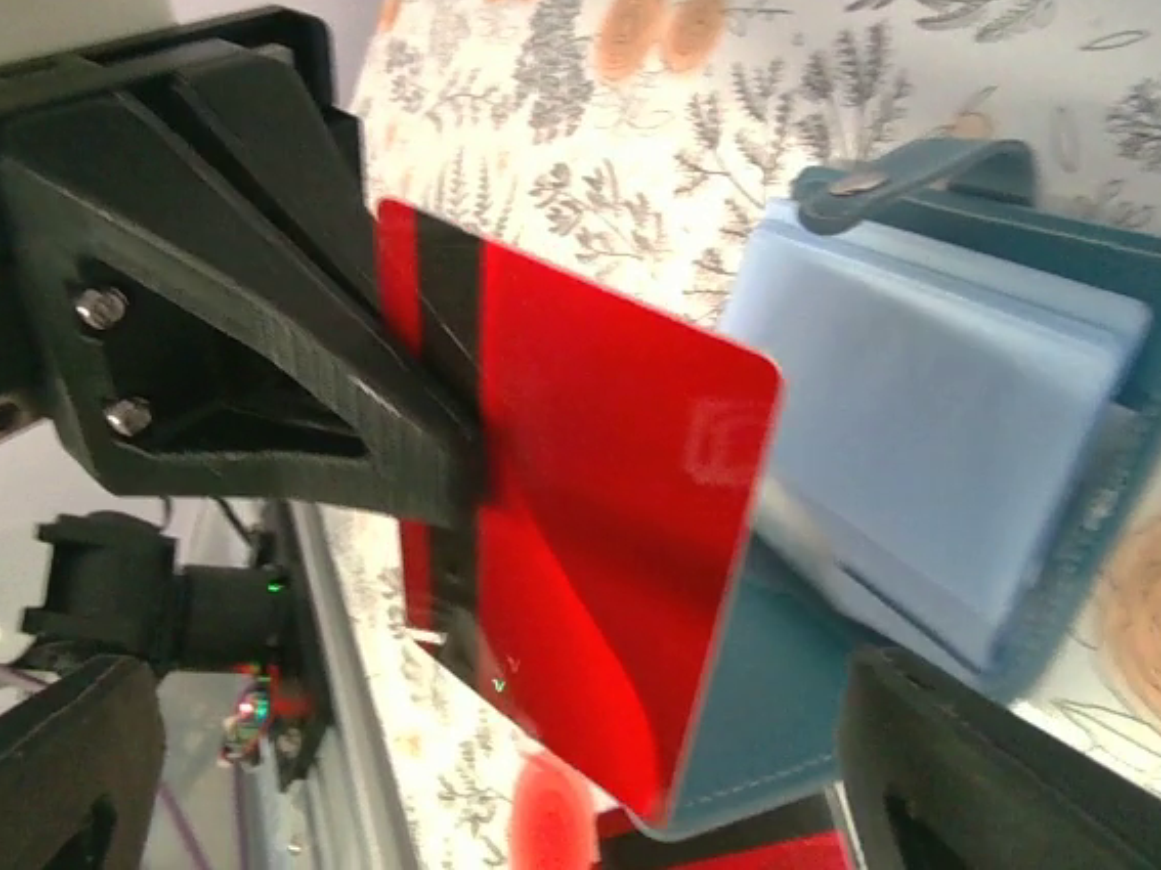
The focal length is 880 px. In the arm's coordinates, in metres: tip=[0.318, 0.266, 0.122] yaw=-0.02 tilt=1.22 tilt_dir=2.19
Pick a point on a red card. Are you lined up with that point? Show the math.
Red card: at (582, 502)
Where the gripper would land if lowered straight down: (675, 706)
Error right in the picture: about 0.005 m (as if seen from straight overhead; perspective puts the point's pixel left of the landing spot)
Error up in the picture: about 0.021 m
Picture right, in the arm's axes = (cos(yaw), sin(yaw)) = (cos(-0.02), sin(-0.02)) = (1.000, -0.020)
Picture up, in the arm's axes = (-sin(yaw), cos(yaw)) = (0.020, 1.000)
Move = error right * picture right + error up * picture up = 0.005 * (1.000, -0.020) + 0.021 * (0.020, 1.000) = (0.005, 0.021) m
Target = tip + move = (0.318, 0.266) + (0.005, 0.021) = (0.323, 0.287) m
Distance to move = sqrt(0.005^2 + 0.021^2) = 0.022 m
Lined up (within 0.02 m)? 0.022 >= 0.02, so no
